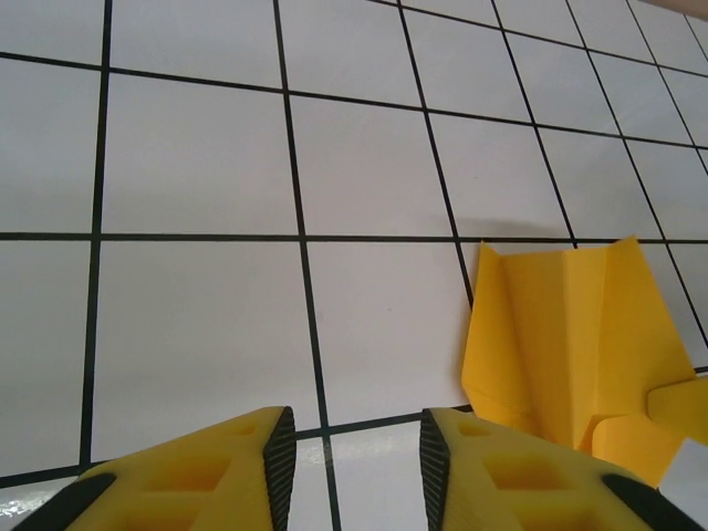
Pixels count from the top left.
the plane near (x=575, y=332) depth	0.24 meters
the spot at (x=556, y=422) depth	0.24 meters
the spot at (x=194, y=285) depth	0.21 meters
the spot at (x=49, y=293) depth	0.19 meters
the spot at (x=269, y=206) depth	0.24 meters
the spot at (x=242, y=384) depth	0.20 meters
